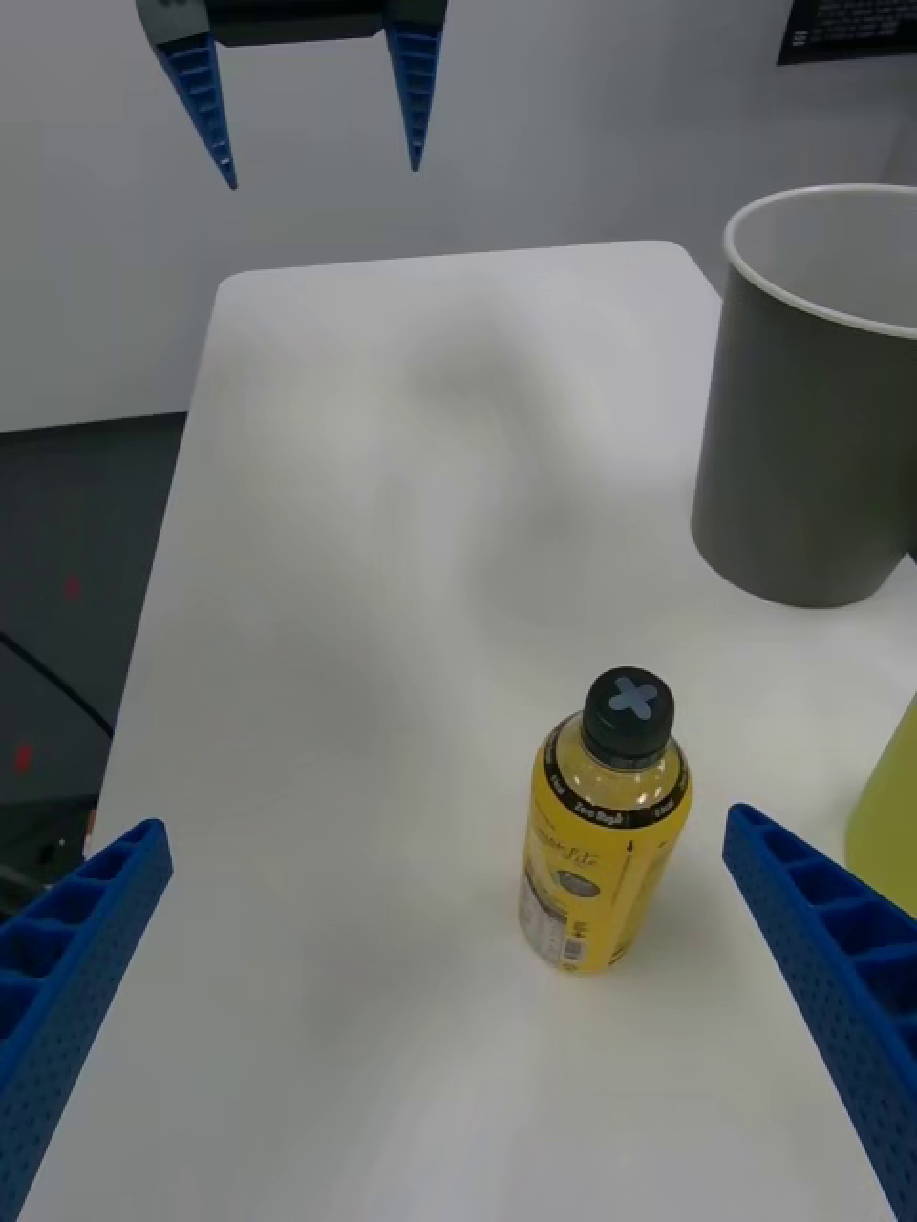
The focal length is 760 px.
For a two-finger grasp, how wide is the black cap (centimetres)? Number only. 3.0
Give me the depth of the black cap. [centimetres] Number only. 25.6
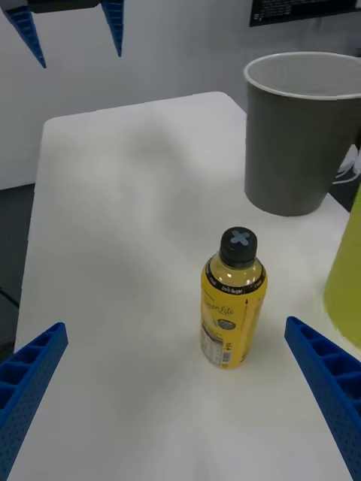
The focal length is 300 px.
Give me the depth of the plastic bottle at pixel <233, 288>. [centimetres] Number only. 26.1
